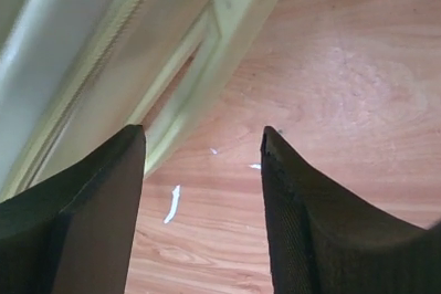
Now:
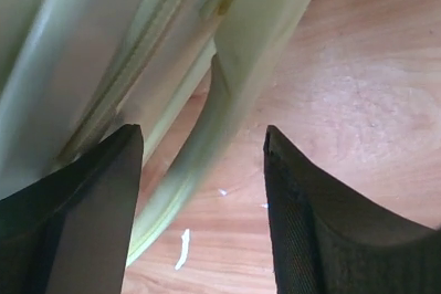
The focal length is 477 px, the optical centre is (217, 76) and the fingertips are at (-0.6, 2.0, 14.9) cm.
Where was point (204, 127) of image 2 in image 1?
[194, 69]
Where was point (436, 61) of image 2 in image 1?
[417, 37]
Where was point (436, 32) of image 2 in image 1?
[419, 10]
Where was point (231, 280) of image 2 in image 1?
[215, 235]
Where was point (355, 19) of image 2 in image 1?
out of view
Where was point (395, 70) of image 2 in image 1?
[380, 43]
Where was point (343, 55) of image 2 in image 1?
[333, 28]
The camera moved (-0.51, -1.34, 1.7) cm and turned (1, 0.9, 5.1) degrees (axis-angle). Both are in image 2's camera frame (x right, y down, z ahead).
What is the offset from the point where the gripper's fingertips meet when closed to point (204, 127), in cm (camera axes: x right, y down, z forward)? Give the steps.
Same point in image 1: (194, 69)
Lens distortion: small
Without the rotation = (194, 69) rotated by (-1, -0.9, -5.1) degrees = (186, 80)
Shift in y = 80 − 127 = -47 px
Pixels from centre = 80 − 76 = 4 px
Depth = (focal length × move down − pixels from centre × move ahead) ÷ shift = (477 × (-1.34) − 4 × 1.7) ÷ (-47) = (-639.18 − 6.8) ÷ (-47) = -645.98 ÷ (-47) = 13.7 cm
Right of the camera = (x − centre x) × depth ÷ focal length = (204 − 217) × 13.7 ÷ 477 = -0.4 cm
Down from the camera = (y − centre y) × depth ÷ focal length = (127 − 76) × 13.7 ÷ 477 = 1.5 cm
Offset = (right, down, depth) − fingertips = (-0.4, 1.5, 13.7) − (-0.6, 2.0, 14.9) = (0.2, -0.5, -1.2) cm
Is that point where the fingertips would close? maybe
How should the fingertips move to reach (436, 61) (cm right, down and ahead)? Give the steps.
Same point in image 1: (417, 37)
Lens distortion: small
Without the rotation = (417, 37) rotated by (-1, -0.9, -5.1) degrees = (404, 28)
Shift in y = 28 − 61 = -33 px
Pixels from centre = 28 − 76 = -48 px
Depth = (focal length × move down − pixels from centre × move ahead) ÷ shift = (477 × (-1.34) − (-48) × 1.7) ÷ (-33) = (-639.18 − (-81.6)) ÷ (-33) = -557.58 ÷ (-33) = 16.9 cm
Right of the camera = (x − centre x) × depth ÷ focal length = (436 − 217) × 16.9 ÷ 477 = 7.8 cm
Down from the camera = (y − centre y) × depth ÷ focal length = (61 − 76) × 16.9 ÷ 477 = -0.5 cm
Offset = (right, down, depth) − fingertips = (7.8, -0.5, 16.9) − (-0.6, 2.0, 14.9) = (8.4, -2.5, 2.0) cm
Is that point where the fingertips would close? no
